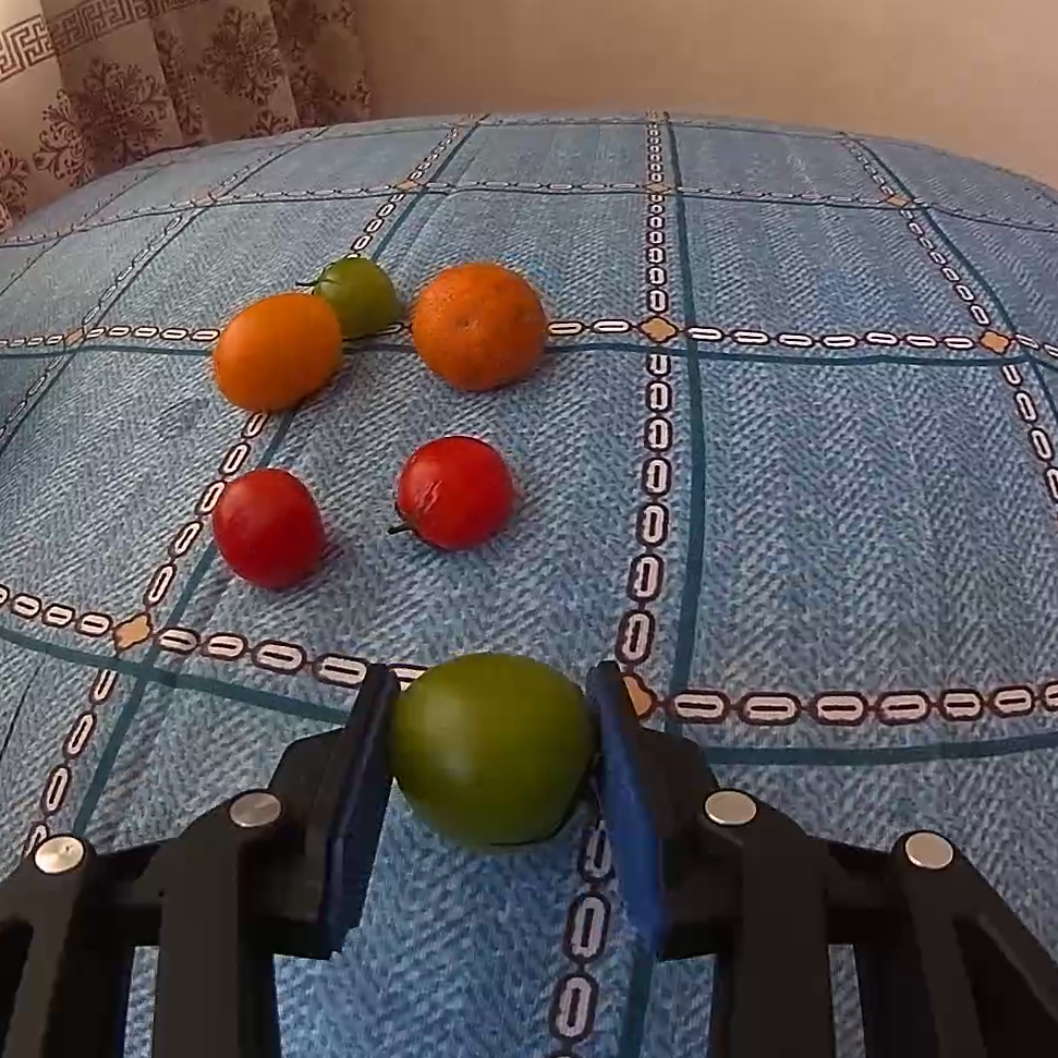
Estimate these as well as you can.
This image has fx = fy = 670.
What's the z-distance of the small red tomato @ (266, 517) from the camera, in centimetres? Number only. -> 15.2
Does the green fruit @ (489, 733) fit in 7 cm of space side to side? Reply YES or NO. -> YES.
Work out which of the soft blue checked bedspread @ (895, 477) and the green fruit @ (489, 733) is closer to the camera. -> green fruit
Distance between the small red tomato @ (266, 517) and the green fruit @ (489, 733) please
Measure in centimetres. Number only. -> 8.2
